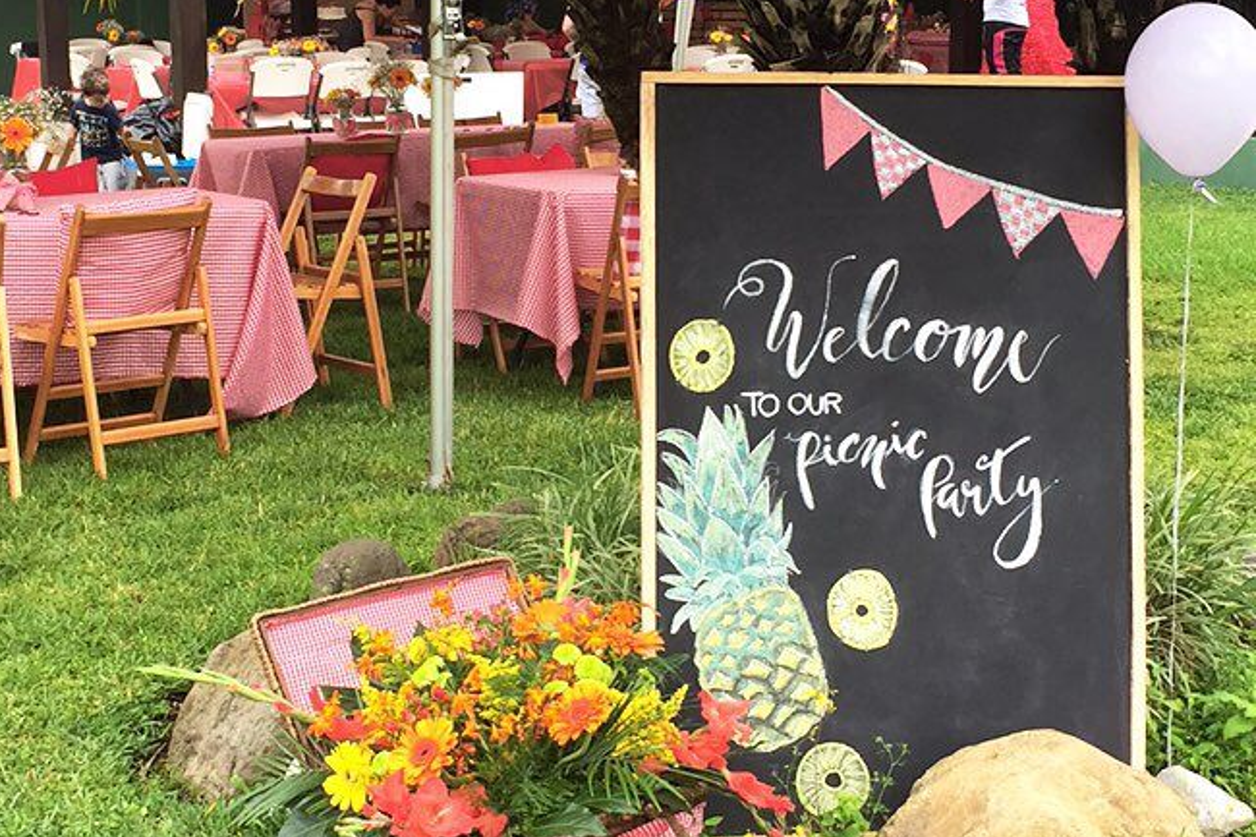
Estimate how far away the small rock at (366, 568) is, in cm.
410.5
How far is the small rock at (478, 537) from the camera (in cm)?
425.8
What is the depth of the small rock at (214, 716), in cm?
363.9
